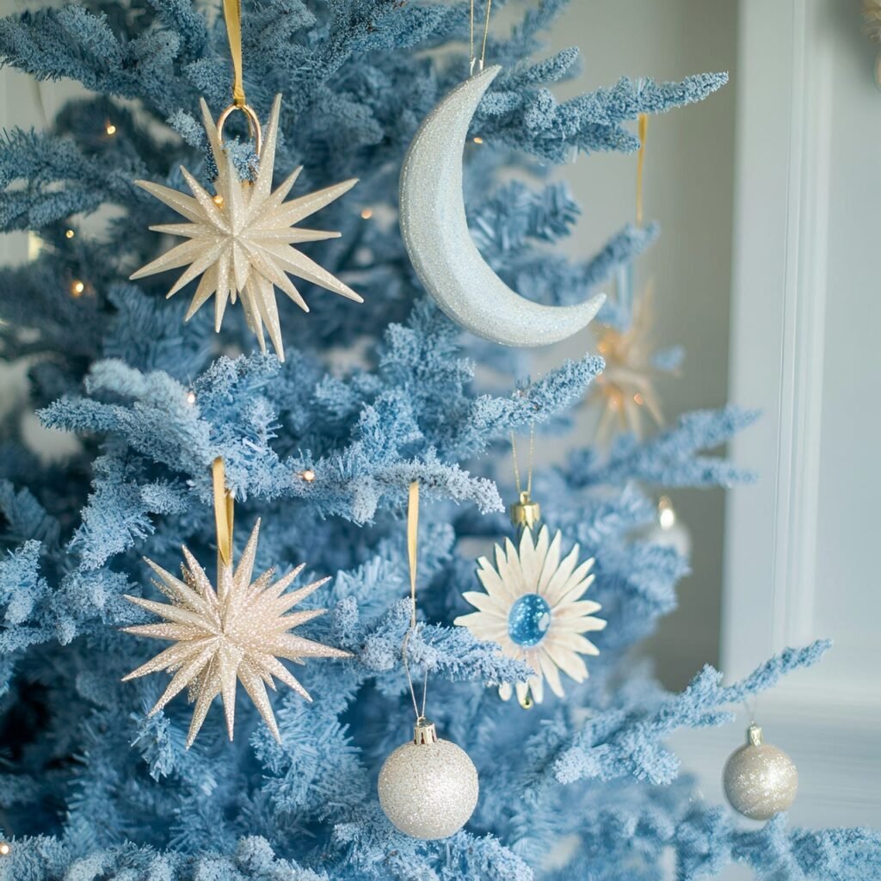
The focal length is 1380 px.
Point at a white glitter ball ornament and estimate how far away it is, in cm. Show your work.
Position in the image: (428, 785)
Edge pixels: (424, 718), (432, 840)
Span in the image = sqrt((432 - 424)**2 + (840 - 718)**2) = 122 px
Real span ~ 7.3 cm
Distance from the camera = focal length * real span / span in the image = 1380 * 7.3 / 122 = 82.6 cm
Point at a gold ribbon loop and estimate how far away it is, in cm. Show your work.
Position in the image: (412, 542)
Edge pixels: (412, 626), (414, 480)
Span in the image = sqrt((414 - 412)**2 + (626 - 480)**2) = 146 px
Real span ~ 8.9 cm
Distance from the camera = focal length * real span / span in the image = 1380 * 8.9 / 146 = 84.1 cm
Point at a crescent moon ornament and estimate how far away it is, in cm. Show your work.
Position in the image: (455, 243)
Edge pixels: (421, 126), (514, 345)
Span in the image = sqrt((514 - 421)**2 + (345 - 126)**2) = 238 px
Real span ~ 14.4 cm
Distance from the camera = focal length * real span / span in the image = 1380 * 14.4 / 238 = 83.5 cm
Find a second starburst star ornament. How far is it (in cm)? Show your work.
Position in the image: (226, 629)
Edge pixels: (221, 463), (229, 737)
Span in the image = sqrt((229 - 221)**2 + (737 - 463)**2) = 274 px
Real span ~ 15.9 cm
Distance from the camera = focal length * real span / span in the image = 1380 * 15.9 / 274 = 80.1 cm
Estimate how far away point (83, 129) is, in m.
0.983
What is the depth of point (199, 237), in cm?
79.0
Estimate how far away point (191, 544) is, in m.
0.969
